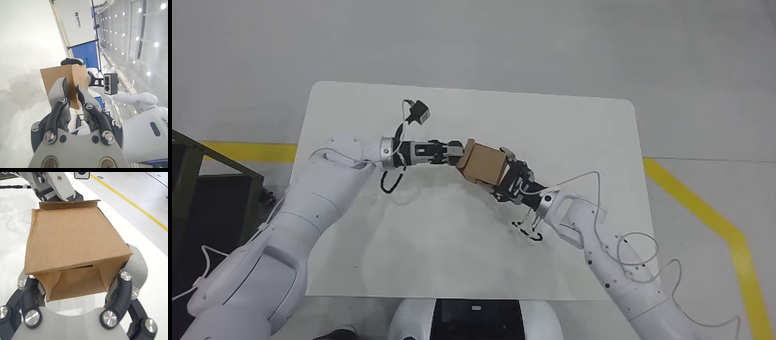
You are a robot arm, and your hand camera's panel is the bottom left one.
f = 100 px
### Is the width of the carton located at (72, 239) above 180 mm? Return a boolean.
false

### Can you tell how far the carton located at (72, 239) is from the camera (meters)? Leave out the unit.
0.102

